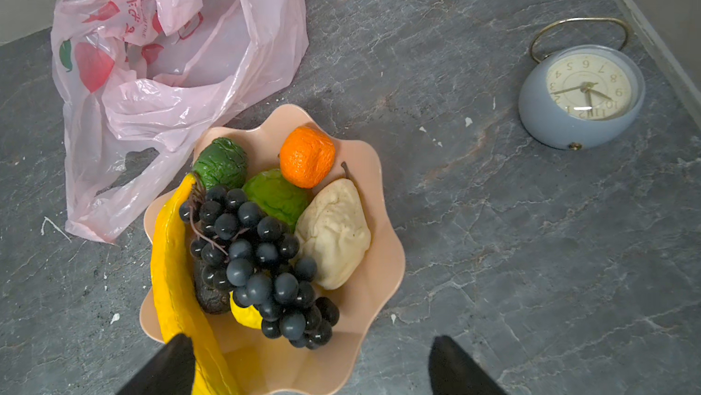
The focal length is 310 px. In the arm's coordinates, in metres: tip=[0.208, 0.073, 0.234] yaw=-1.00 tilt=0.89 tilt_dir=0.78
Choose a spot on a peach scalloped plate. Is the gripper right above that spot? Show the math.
Peach scalloped plate: at (379, 277)
Going straight down, the gripper lands at: (364, 322)
Error right in the image ≈ 0.014 m
Error up in the image ≈ 0.031 m
Image right, in the arm's axes = (cos(yaw), sin(yaw)) = (cos(-1.00), sin(-1.00)) = (0.540, -0.841)
Image up, in the arm's axes = (-sin(yaw), cos(yaw)) = (0.841, 0.540)
Move = error right * image right + error up * image up = 0.014 * (0.540, -0.841) + 0.031 * (0.841, 0.540) = (0.034, 0.005) m
New position = tip + move = (0.208, 0.073) + (0.034, 0.005) = (0.242, 0.078) m
Distance to move = sqrt(0.034^2 + 0.005^2) = 0.034 m
Lined up (within 0.02 m)? 0.034 >= 0.02, so no
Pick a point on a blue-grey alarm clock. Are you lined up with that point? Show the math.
Blue-grey alarm clock: at (581, 93)
Going straight down, the gripper lands at: (364, 322)
Error right in the image ≈ 0.203 m
Error up in the image ≈ 0.172 m
Image right, in the arm's axes = (cos(yaw), sin(yaw)) = (cos(-1.00), sin(-1.00)) = (0.540, -0.841)
Image up, in the arm's axes = (-sin(yaw), cos(yaw)) = (0.841, 0.540)
Move = error right * image right + error up * image up = 0.203 * (0.540, -0.841) + 0.172 * (0.841, 0.540) = (0.254, -0.078) m
New position = tip + move = (0.208, 0.073) + (0.254, -0.078) = (0.462, -0.005) m
Distance to move = sqrt(0.254^2 + (-0.078)^2) = 0.266 m
Lined up (within 0.02 m)? 0.266 >= 0.02, so no
